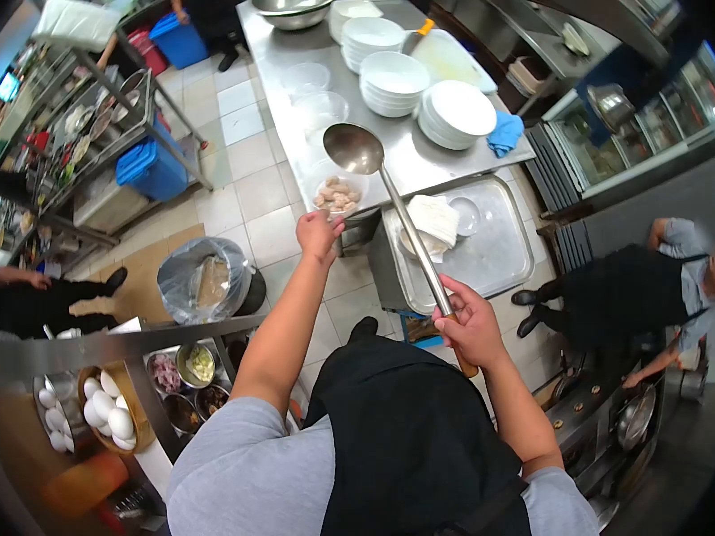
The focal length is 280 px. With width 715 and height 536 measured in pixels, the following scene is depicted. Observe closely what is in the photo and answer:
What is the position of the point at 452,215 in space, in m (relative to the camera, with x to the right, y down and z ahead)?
(0.224, -0.121, 0.611)

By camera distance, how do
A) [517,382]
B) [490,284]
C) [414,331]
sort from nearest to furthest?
[517,382] → [490,284] → [414,331]

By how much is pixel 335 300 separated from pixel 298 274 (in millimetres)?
1062

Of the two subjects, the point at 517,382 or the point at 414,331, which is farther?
the point at 414,331

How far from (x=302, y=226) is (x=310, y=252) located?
0.079 meters

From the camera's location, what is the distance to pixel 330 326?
150.5 cm

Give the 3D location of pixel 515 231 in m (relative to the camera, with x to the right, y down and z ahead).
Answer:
(0.513, -0.117, 0.784)

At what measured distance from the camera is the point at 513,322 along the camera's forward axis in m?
1.542

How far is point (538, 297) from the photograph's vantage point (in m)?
1.508

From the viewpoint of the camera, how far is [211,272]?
118.7 centimetres

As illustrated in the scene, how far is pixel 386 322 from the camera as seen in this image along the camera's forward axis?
148.6 cm

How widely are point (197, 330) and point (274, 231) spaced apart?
3.380ft

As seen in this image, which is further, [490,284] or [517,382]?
[490,284]

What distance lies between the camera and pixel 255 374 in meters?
0.380

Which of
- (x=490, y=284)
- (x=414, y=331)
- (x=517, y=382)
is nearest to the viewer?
(x=517, y=382)

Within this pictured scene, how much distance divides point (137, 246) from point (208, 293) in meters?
0.990

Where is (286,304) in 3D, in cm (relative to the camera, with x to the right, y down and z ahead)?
(-11.9, 6.2, 45.2)

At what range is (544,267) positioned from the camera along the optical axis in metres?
1.596

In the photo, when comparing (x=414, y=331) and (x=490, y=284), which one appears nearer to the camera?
(x=490, y=284)

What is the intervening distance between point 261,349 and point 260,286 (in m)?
1.121

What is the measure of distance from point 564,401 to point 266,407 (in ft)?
5.279

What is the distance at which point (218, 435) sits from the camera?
0.223 metres

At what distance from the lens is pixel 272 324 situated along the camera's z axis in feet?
1.426
